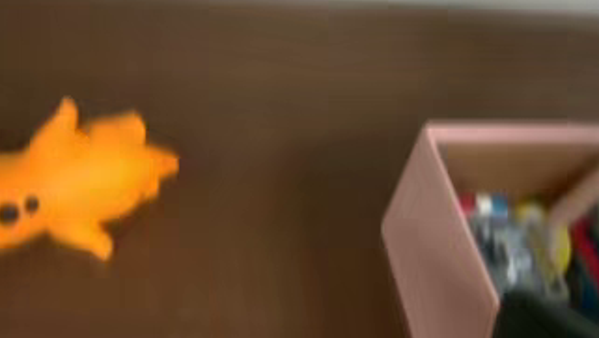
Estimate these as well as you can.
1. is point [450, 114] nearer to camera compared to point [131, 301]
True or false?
false
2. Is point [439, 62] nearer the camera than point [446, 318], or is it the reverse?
point [446, 318]
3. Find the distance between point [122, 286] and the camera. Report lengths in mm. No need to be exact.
about 386 millimetres
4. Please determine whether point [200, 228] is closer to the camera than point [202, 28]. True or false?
true
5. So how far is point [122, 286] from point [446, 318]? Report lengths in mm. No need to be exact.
about 196 millimetres
